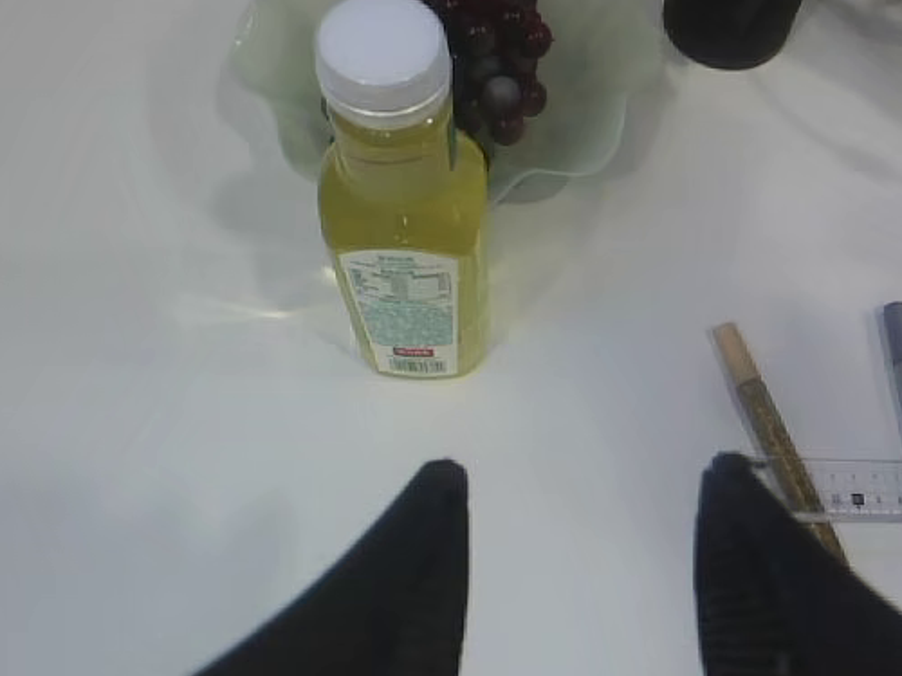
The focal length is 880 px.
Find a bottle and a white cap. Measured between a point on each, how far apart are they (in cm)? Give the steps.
Bottle: at (404, 175), depth: about 29.9 cm
White cap: at (379, 45), depth: about 26.5 cm
Gap across the image: about 3.4 cm
Depth gap = 29.9 - 26.5 = 3.4 cm
Total distance = sqrt(gap across the image^2 + depth gap^2) = sqrt(3.4^2 + 3.4^2) = 4.8 cm
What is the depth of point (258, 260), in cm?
45.6
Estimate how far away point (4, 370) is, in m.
0.419
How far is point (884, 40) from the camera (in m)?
0.563
